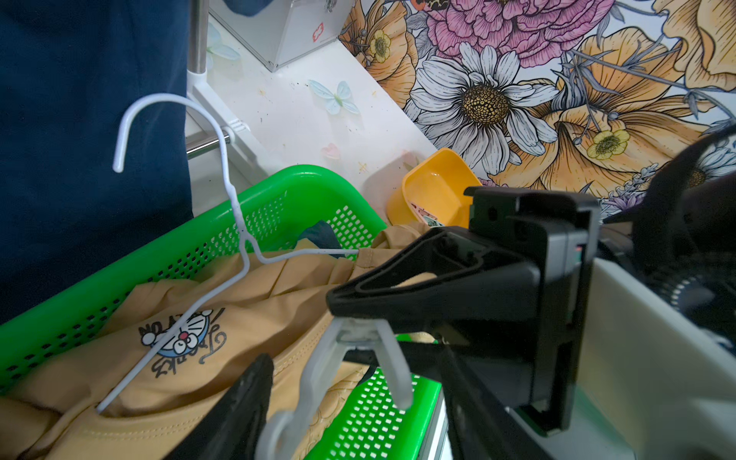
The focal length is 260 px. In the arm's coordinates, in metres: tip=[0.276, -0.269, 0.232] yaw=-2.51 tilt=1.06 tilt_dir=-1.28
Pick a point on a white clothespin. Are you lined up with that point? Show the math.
White clothespin: at (351, 332)
Going straight down, the gripper lands at: (360, 368)
Offset right in the image ≈ -0.001 m
Offset up in the image ≈ 0.012 m
Image right, in the arm's axes = (cos(yaw), sin(yaw)) = (cos(-2.51), sin(-2.51)) = (-0.807, -0.590)
Image up, in the arm's axes = (-sin(yaw), cos(yaw)) = (0.590, -0.807)
Move = offset right · image right + offset up · image up = -0.001 · (-0.807, -0.590) + 0.012 · (0.590, -0.807) = (0.008, -0.009) m
New position = tip + move = (0.276, -0.269) + (0.008, -0.009) = (0.284, -0.278) m
Distance to move = √(0.008² + (-0.009)²) = 0.012 m
Lined up (within 0.02 m)? 0.012 < 0.02, so yes
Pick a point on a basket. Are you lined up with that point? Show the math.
Basket: at (305, 195)
Going straight down, the gripper lands at: (360, 368)
Offset right in the image ≈ 0.019 m (measured in the arm's xy plane; from this camera angle, the point appears left of the landing spot)
Offset up in the image ≈ 0.173 m
Image right, in the arm's axes = (cos(yaw), sin(yaw)) = (cos(-2.51), sin(-2.51)) = (-0.807, -0.590)
Image up, in the arm's axes = (-sin(yaw), cos(yaw)) = (0.590, -0.807)
Move = offset right · image right + offset up · image up = 0.019 · (-0.807, -0.590) + 0.173 · (0.590, -0.807) = (0.087, -0.151) m
New position = tip + move = (0.276, -0.269) + (0.087, -0.151) = (0.363, -0.420) m
Distance to move = √(0.087² + (-0.151)²) = 0.174 m
Lined up (within 0.02 m)? 0.174 ≥ 0.02, so no
